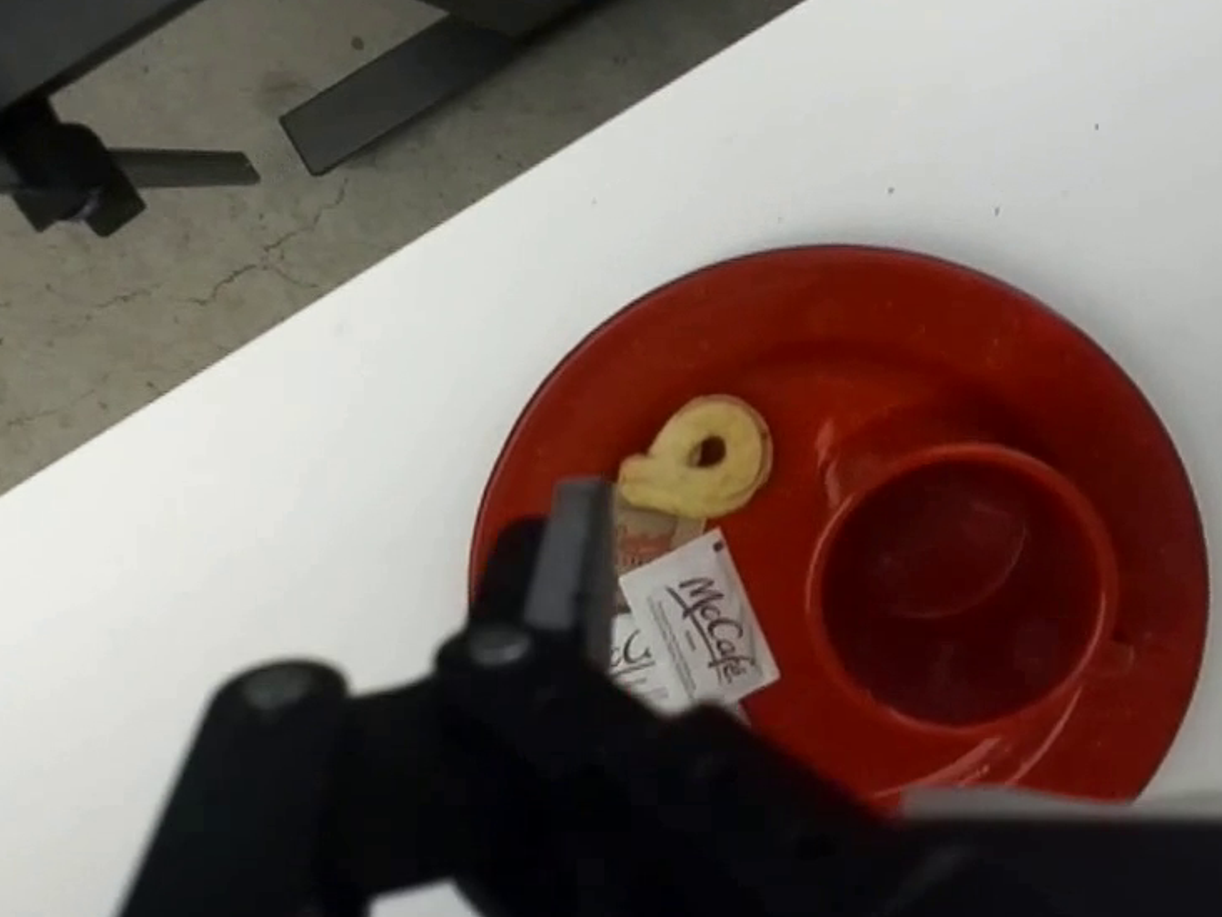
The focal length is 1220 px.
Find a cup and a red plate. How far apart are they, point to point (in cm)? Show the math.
Cup: pixel (967, 563), depth ≈ 43.5 cm
Red plate: pixel (855, 338), depth ≈ 42.6 cm
Difference across the image ≈ 9.0 cm
Depth difference = 43.5 - 42.6 = 0.9 cm
Straight-line distance = √(difference across the image² + depth difference²) = √(9.0² + 0.9²) = 9.0 cm
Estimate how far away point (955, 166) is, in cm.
42.1
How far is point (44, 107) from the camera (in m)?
0.46
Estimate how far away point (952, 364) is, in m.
0.43
